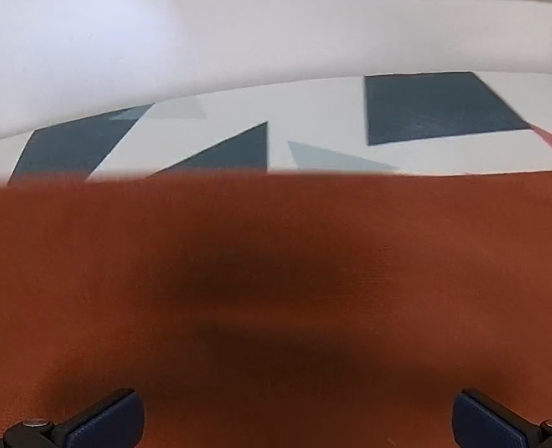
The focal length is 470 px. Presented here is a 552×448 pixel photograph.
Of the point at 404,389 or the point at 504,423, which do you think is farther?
the point at 404,389

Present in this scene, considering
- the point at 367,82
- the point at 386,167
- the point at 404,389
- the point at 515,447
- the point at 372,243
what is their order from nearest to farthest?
the point at 515,447
the point at 404,389
the point at 372,243
the point at 386,167
the point at 367,82

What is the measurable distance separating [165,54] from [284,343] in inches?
9.26

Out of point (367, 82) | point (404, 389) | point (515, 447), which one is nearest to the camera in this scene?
point (515, 447)

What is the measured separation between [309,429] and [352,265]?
7.5cm

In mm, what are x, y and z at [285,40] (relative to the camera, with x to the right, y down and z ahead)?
(6, -129, 320)

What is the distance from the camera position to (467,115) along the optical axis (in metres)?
0.288

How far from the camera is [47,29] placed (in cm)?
30.9

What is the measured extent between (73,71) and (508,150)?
313 millimetres

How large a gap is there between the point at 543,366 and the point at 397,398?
0.065 meters

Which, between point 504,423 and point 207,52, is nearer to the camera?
point 504,423

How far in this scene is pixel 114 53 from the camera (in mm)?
328

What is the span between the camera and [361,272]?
21.0 centimetres

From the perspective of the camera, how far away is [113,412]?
0.353ft

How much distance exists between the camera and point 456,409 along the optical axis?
0.120 metres

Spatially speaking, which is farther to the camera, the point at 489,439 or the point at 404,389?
the point at 404,389

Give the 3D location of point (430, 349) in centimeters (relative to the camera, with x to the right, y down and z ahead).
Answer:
(6.4, 5.1, 18.7)

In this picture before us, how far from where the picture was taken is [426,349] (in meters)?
0.187

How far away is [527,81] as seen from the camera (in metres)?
0.303

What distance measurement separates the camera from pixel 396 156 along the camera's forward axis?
0.273 metres

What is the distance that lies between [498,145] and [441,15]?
0.102 m

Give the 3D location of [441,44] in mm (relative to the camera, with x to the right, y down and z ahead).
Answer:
(114, -130, 310)

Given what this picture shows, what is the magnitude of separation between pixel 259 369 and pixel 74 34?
0.276m
